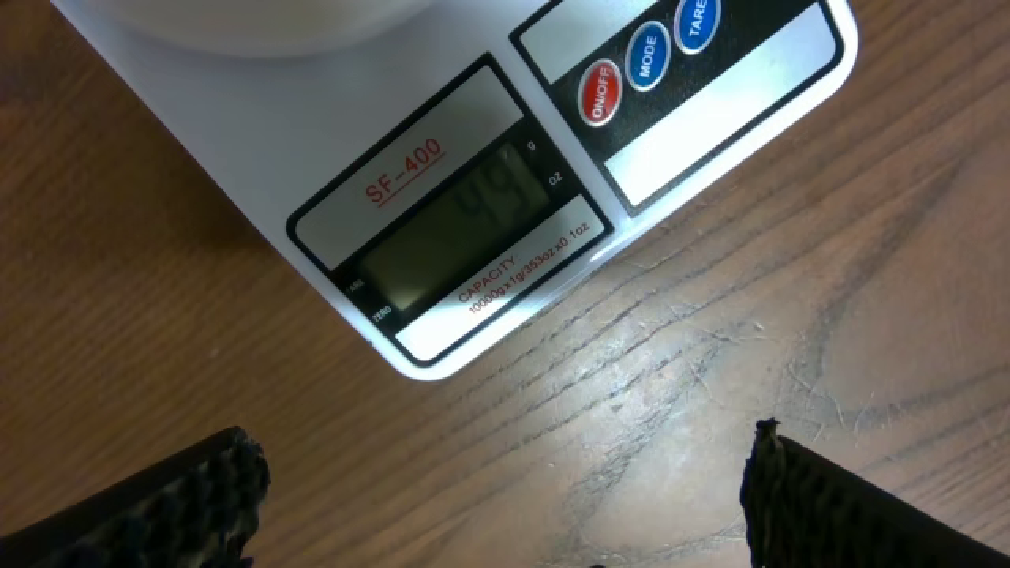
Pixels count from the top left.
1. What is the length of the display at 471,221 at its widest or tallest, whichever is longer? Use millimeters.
about 52 mm
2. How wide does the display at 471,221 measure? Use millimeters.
about 21 mm
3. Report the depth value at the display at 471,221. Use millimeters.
about 136 mm
